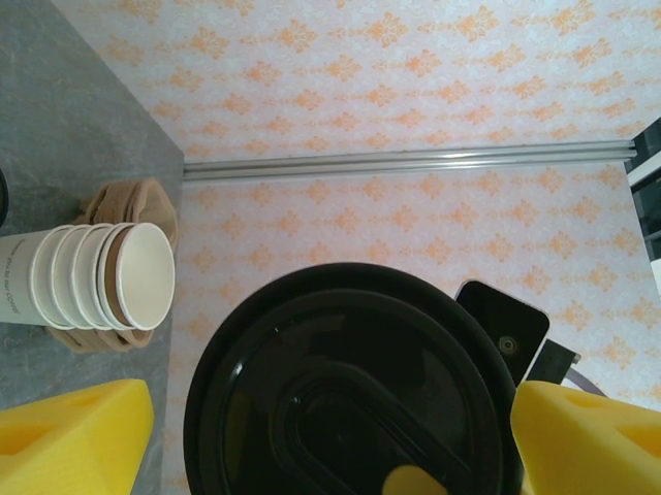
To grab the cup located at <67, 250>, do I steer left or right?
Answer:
left
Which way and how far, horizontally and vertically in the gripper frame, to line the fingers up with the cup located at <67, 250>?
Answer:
0.199 metres left; 0.062 metres down
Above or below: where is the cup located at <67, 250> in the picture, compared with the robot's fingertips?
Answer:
above
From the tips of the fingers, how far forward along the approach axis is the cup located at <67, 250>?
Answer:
0.201 metres
